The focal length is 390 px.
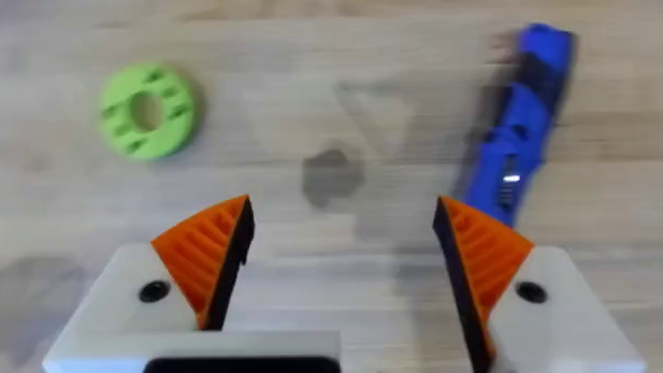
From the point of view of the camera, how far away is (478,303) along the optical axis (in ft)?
0.402

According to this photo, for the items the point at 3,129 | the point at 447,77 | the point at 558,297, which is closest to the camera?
the point at 558,297

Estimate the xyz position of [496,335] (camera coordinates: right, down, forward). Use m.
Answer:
(0.045, 0.041, 0.107)

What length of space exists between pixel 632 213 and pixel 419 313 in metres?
0.225

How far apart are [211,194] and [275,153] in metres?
0.078

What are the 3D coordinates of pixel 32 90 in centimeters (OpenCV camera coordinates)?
(-29.7, -9.5, 39.3)

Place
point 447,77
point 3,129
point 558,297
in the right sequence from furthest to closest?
point 3,129 > point 447,77 > point 558,297

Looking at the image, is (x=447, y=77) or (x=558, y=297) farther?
(x=447, y=77)

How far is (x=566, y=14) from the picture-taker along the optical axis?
0.348 meters

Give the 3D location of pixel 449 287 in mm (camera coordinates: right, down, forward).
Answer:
(119, 102, 395)

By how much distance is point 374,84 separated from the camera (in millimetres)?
369

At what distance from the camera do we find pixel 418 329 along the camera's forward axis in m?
0.404

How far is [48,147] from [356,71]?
318mm

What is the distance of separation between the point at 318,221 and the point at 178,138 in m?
0.155

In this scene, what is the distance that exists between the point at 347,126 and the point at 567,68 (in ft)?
0.636

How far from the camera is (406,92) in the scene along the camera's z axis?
36.9cm

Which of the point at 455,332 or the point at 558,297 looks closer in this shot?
the point at 558,297

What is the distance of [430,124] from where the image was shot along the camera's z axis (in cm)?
37.2

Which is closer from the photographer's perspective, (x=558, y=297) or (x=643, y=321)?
(x=558, y=297)

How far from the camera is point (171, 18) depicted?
0.374 meters

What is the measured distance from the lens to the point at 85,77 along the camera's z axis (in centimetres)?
38.7

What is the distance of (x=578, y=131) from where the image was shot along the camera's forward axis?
36.4 cm

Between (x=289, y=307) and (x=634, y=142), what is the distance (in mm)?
369
